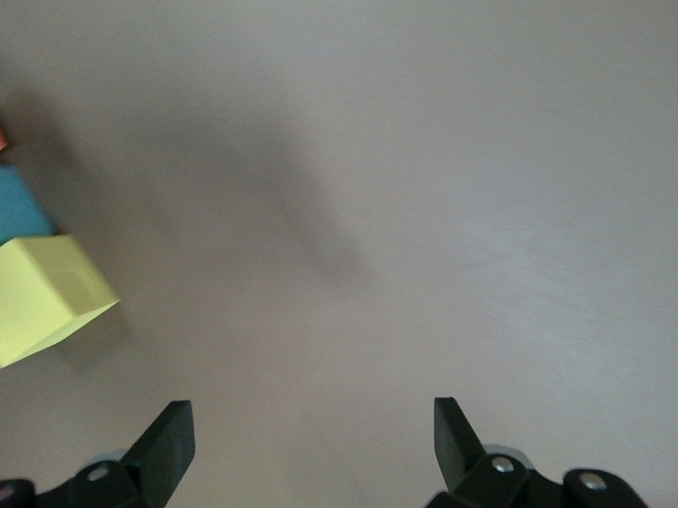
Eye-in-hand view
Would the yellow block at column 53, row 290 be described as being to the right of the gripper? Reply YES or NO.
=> NO
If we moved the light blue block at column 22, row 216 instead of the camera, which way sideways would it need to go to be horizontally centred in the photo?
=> right
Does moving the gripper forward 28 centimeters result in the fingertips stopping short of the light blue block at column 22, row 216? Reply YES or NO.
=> NO
